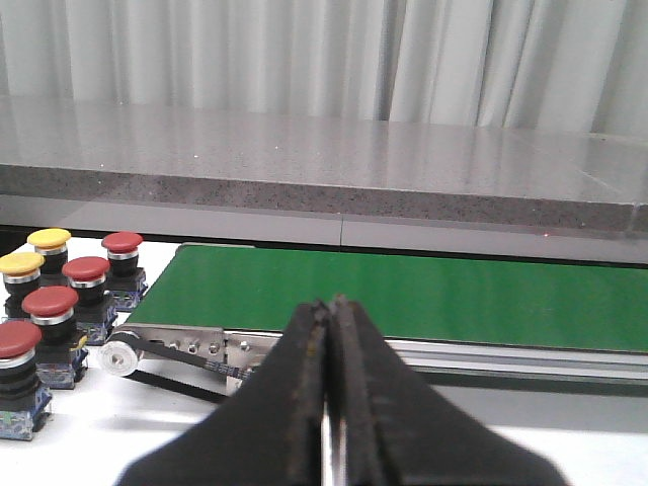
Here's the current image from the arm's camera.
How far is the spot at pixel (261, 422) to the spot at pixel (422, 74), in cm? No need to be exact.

125 cm.

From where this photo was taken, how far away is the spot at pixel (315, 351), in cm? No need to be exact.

10 cm.

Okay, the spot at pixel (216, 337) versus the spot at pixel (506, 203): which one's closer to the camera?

The spot at pixel (216, 337).

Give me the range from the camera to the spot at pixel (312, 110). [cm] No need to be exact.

127 cm.

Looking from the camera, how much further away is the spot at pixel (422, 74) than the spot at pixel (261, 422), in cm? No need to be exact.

116 cm.

